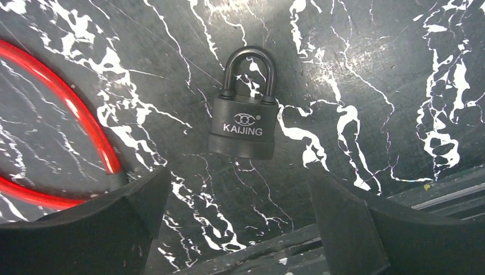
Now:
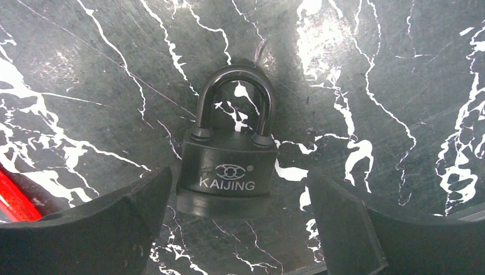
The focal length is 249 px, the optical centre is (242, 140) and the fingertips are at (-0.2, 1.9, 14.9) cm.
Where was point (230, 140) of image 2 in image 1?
[246, 100]
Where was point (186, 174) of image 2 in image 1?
[214, 122]
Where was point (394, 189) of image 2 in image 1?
[383, 151]
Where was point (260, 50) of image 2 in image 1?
[266, 37]
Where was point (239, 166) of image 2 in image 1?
[251, 115]
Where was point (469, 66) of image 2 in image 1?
[426, 44]
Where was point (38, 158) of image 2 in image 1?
[120, 116]
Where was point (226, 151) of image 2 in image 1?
[241, 103]
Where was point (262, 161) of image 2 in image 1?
[267, 112]
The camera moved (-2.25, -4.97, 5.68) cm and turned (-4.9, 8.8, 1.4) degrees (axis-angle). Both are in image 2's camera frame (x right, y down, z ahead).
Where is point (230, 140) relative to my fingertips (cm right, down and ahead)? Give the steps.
Same point in image 1: (246, 100)
Lens distortion: small
Corrected for the turn = (246, 100) rotated by (4.9, -8.8, -1.4) degrees = (206, 78)
Disparity in y = 78 - 140 = -62 px
Pixels from centre = 78 - 140 = -62 px
Depth = (focal length * move down - pixels from centre * move ahead) / disparity = (249 * (-4.97) - (-62) * 5.68) / (-62) = (-1237.53 - (-352.16)) / (-62) = -885.37 / (-62) = 14.3 cm
Right of the camera = (x - centre x) * depth / focal length = (230 - 242) * 14.3 / 249 = -0.7 cm
Down from the camera = (y - centre y) * depth / focal length = (140 - 140) * 14.3 / 249 = 0.0 cm
From the fingertips = (right, down, depth) - fingertips = (-0.7, 0.0, 14.3) - (-0.2, 1.9, 14.9) = (-0.5, -1.9, -0.6) cm
Between the fingers? maybe
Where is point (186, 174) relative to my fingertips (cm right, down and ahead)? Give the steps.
Same point in image 1: (214, 122)
Lens distortion: small
Corrected for the turn = (214, 122) rotated by (4.9, -8.8, -1.4) degrees = (173, 101)
Disparity in y = 101 - 174 = -73 px
Pixels from centre = 101 - 140 = -39 px
Depth = (focal length * move down - pixels from centre * move ahead) / disparity = (249 * (-4.97) - (-39) * 5.68) / (-73) = (-1237.53 - (-221.52)) / (-73) = -1016.01 / (-73) = 13.9 cm
Right of the camera = (x - centre x) * depth / focal length = (186 - 242) * 13.9 / 249 = -3.1 cm
Down from the camera = (y - centre y) * depth / focal length = (174 - 140) * 13.9 / 249 = 1.9 cm
From the fingertips = (right, down, depth) - fingertips = (-3.1, 1.9, 13.9) - (-0.2, 1.9, 14.9) = (-2.9, 0.0, -1.0) cm
Between the fingers? maybe
